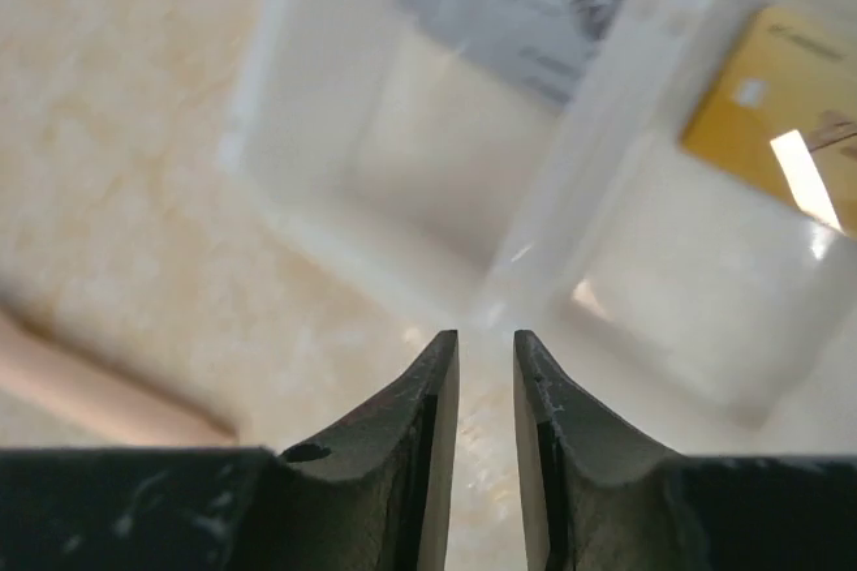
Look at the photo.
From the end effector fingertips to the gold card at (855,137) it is 14 cm.
